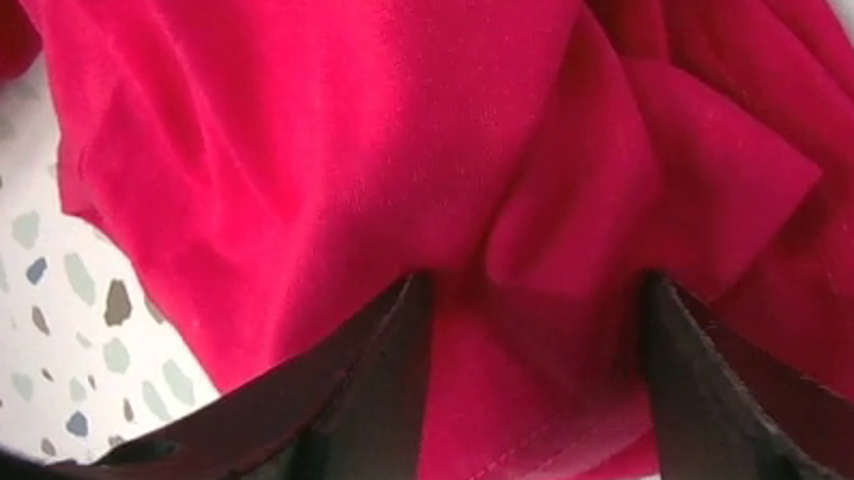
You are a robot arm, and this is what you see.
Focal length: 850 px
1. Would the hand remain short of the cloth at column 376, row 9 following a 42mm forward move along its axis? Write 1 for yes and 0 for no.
0
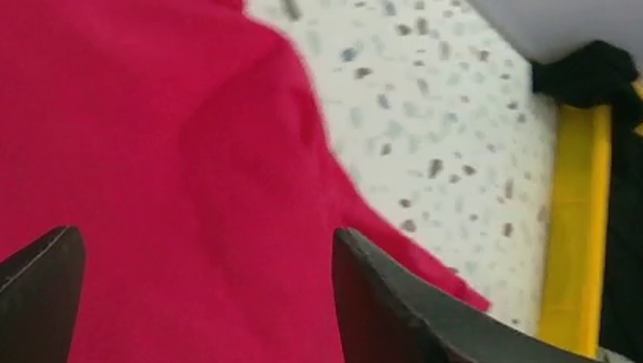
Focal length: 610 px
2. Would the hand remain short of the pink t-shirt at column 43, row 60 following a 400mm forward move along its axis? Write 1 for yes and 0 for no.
0
